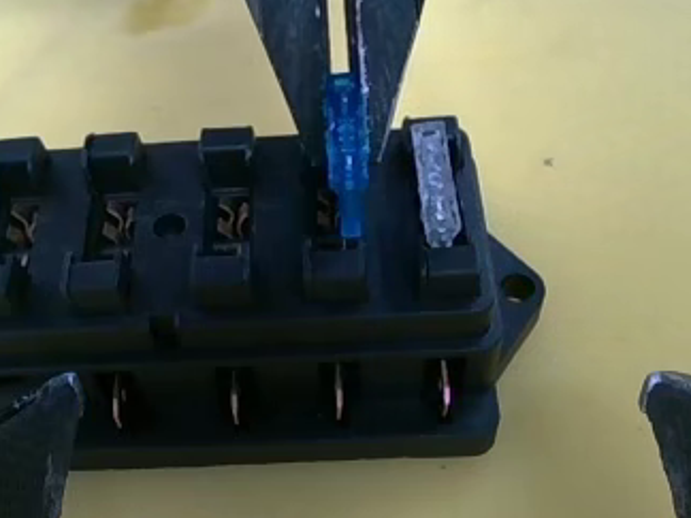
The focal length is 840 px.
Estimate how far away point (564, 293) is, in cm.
13.0
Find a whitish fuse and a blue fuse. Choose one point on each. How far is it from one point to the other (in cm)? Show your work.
Whitish fuse: pixel (438, 186), depth: about 10.4 cm
Blue fuse: pixel (344, 148), depth: about 10.2 cm
Offset in the image plane: about 1.3 cm
Depth offset = 10.4 - 10.2 = 0.2 cm
Distance = sqrt(offset in the image plane^2 + depth offset^2) = sqrt(1.3^2 + 0.2^2) = 1.3 cm
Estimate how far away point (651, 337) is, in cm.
12.5
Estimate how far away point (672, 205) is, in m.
0.138
